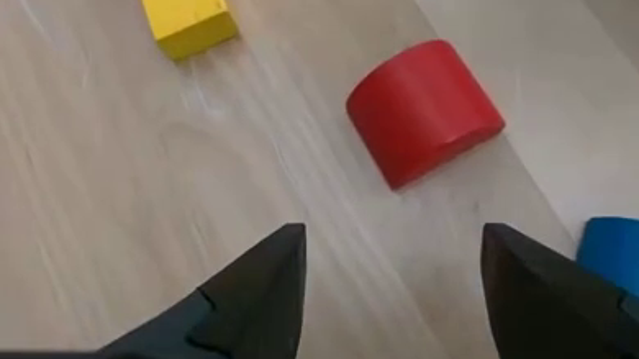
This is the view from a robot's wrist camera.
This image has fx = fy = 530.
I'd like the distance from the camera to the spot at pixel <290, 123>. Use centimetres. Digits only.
16.5
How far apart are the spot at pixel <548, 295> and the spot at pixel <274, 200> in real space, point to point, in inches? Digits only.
3.8
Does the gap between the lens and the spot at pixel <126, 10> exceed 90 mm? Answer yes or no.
Yes.
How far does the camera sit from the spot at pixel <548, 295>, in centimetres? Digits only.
7.5
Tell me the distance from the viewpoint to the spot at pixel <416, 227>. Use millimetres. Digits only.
152
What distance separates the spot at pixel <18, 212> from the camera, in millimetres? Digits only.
168
